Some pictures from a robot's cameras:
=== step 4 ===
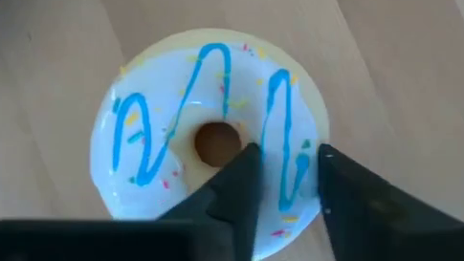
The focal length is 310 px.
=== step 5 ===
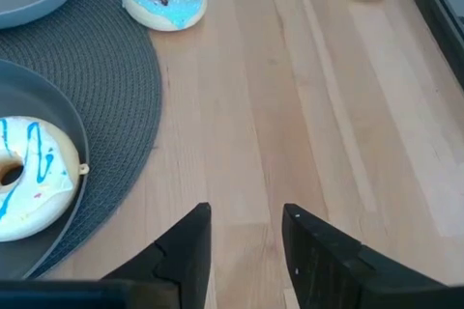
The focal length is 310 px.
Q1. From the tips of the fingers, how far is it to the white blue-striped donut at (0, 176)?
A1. about 0.175 m

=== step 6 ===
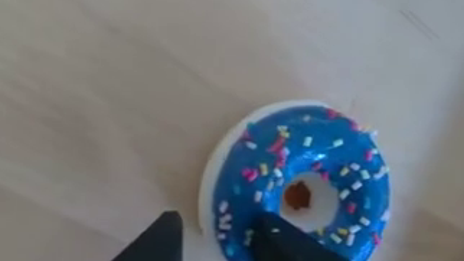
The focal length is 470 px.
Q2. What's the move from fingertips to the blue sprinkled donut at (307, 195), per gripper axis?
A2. 0.022 m to the right, 0.007 m up, 0.013 m forward

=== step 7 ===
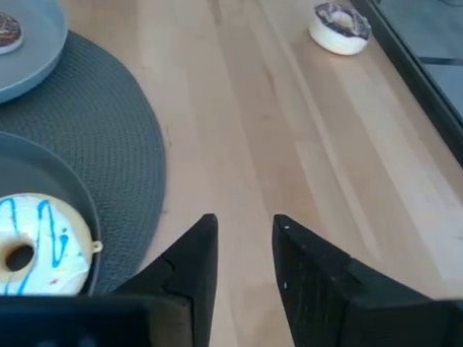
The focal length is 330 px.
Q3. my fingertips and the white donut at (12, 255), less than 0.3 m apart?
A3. yep

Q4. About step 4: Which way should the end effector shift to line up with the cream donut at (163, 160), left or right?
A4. left

